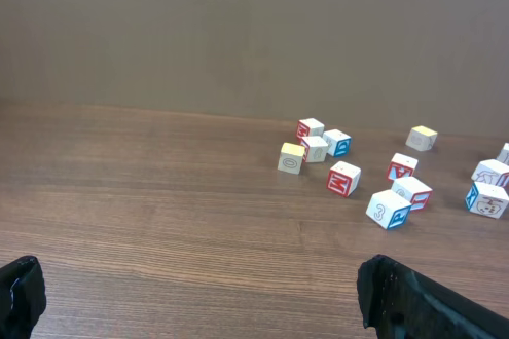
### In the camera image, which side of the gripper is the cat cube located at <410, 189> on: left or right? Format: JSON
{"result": "right"}

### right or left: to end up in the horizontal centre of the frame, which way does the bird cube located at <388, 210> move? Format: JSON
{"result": "left"}

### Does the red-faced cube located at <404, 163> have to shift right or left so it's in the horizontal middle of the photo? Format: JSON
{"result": "left"}

